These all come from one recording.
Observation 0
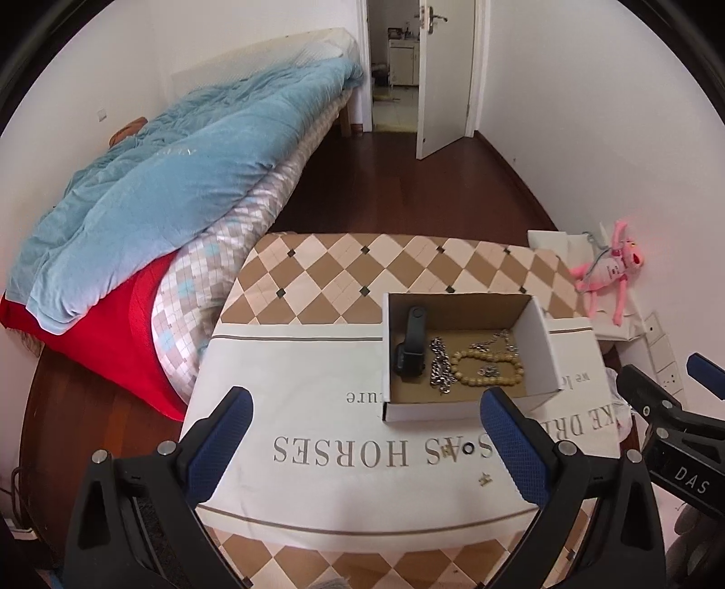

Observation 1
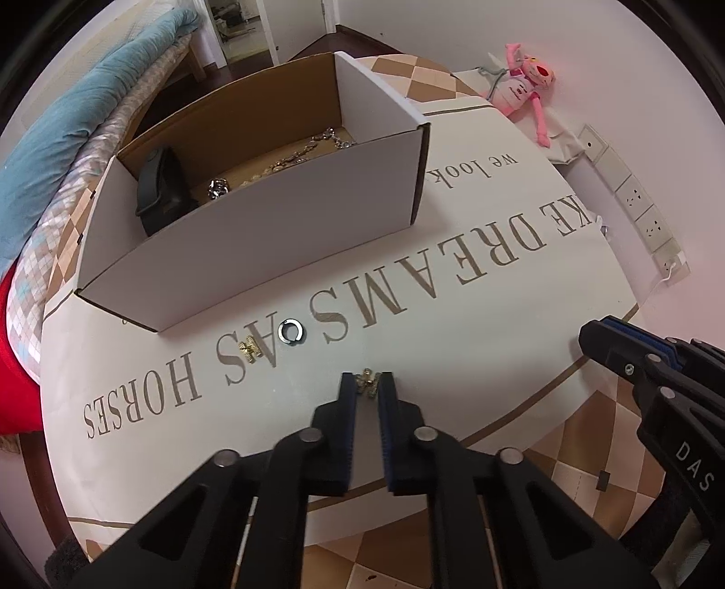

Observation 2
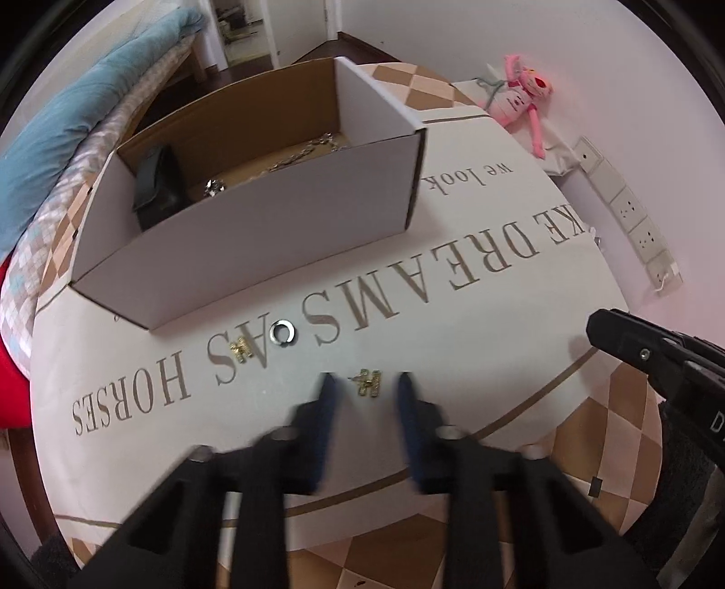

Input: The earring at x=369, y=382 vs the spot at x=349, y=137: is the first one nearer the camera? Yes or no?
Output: yes
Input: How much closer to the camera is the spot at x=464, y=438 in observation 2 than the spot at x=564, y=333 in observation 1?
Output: 54 mm
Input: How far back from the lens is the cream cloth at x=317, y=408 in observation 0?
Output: 292 mm
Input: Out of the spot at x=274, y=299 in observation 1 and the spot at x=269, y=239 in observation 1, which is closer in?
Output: the spot at x=269, y=239 in observation 1
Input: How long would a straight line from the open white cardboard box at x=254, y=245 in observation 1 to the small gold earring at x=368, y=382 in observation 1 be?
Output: 84 mm
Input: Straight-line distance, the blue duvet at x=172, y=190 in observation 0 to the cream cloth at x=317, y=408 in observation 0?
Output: 417 mm
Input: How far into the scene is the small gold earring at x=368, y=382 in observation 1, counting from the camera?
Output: 129 mm
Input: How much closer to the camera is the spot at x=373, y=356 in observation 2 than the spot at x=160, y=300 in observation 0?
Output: 210 mm
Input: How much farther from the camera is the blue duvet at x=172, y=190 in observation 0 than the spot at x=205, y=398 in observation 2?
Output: 230 mm
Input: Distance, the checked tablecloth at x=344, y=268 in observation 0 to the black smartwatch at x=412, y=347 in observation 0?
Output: 186 mm
